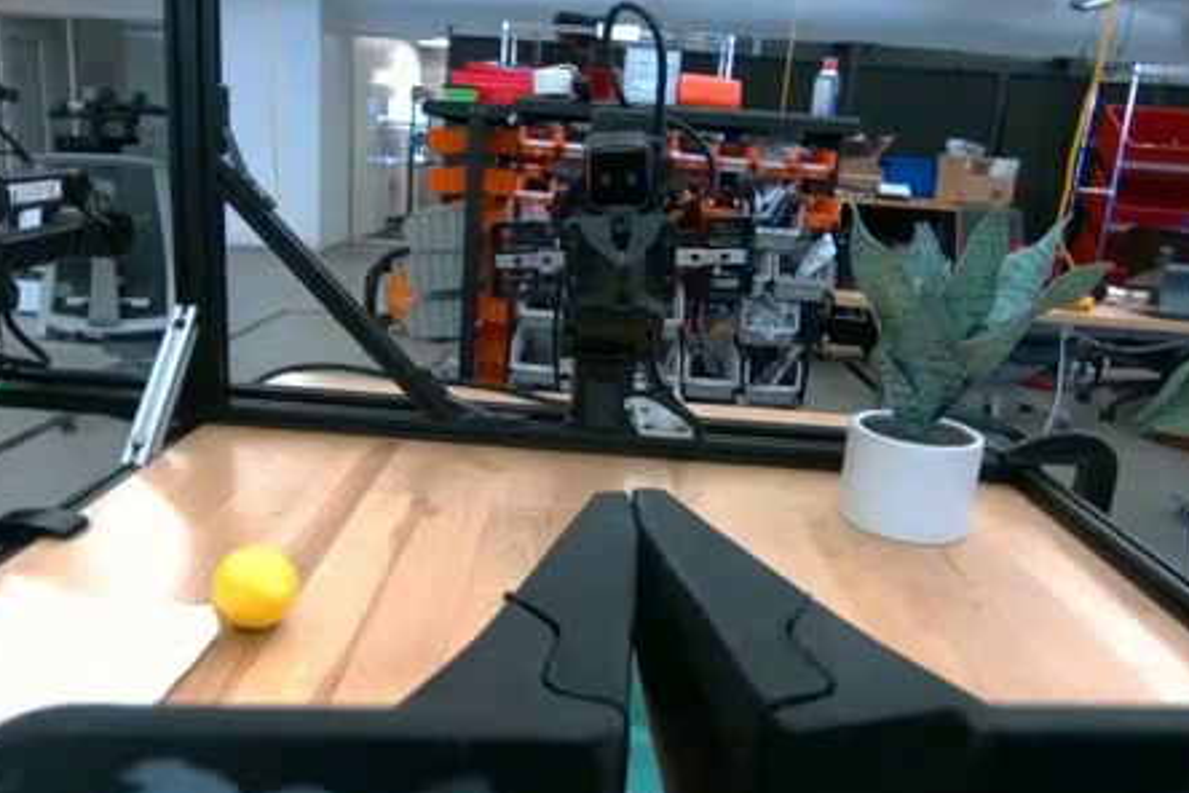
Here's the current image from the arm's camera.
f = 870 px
**Suppose the fingers open to 2.3 centimeters. Is the lemon narrow enough to slip between them?
A) Yes
B) No**
B) No

**Which way does the lemon need to move, left or right, to be horizontally centred in the photo?
A) left
B) right**
B) right

